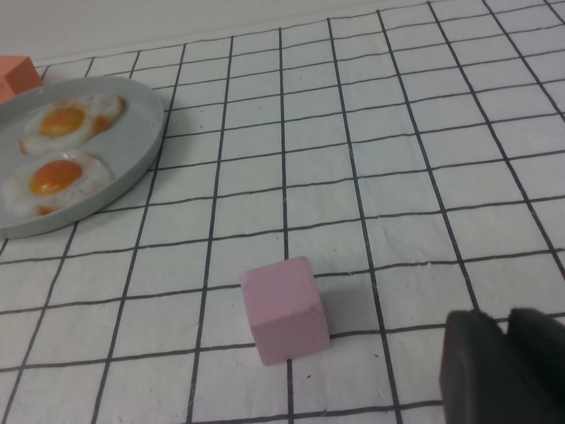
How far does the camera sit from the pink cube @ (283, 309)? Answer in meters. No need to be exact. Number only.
0.24

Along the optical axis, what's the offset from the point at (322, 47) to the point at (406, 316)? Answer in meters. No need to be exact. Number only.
-0.22

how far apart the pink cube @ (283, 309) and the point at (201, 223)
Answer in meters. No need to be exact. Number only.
0.12

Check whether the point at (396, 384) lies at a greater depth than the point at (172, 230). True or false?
false

